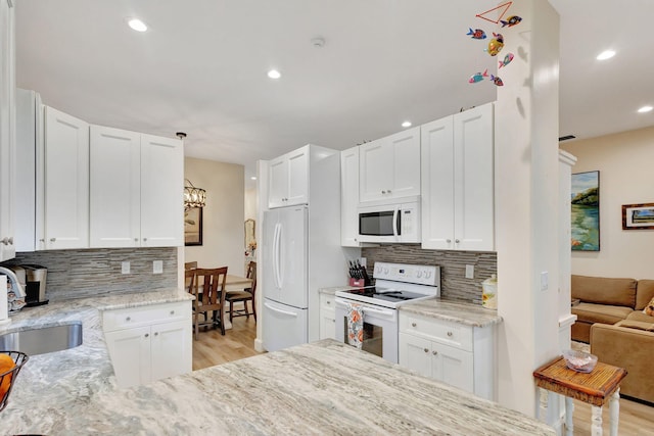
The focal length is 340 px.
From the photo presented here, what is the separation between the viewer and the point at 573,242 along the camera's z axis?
5.04 metres

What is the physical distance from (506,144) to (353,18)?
1261 mm

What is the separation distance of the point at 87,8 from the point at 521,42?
2627mm

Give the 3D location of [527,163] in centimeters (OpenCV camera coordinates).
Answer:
(121, -33, 203)

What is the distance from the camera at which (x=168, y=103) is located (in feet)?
11.3

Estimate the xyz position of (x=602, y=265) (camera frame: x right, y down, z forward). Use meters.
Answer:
(3.92, 0.68, 4.80)

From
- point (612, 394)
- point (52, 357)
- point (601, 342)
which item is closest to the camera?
point (52, 357)

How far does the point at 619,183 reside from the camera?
183 inches

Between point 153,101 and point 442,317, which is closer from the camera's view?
point 442,317

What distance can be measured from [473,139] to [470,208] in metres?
0.50

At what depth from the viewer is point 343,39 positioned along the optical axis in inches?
92.8

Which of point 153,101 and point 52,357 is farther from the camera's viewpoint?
point 153,101

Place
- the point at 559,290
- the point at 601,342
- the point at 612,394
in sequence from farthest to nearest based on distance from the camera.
1. the point at 601,342
2. the point at 559,290
3. the point at 612,394

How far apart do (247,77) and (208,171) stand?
347 centimetres

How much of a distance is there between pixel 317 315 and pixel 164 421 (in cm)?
258

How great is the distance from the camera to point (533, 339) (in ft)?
6.70

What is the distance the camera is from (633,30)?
7.37 ft

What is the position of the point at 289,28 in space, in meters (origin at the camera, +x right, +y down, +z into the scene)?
(-0.25, -1.27, 2.25)

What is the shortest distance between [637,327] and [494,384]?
2.00m

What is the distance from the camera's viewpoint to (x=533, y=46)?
2.03m

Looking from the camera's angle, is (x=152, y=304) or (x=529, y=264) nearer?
(x=529, y=264)

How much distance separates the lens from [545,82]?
83.9 inches

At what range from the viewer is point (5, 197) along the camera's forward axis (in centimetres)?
122
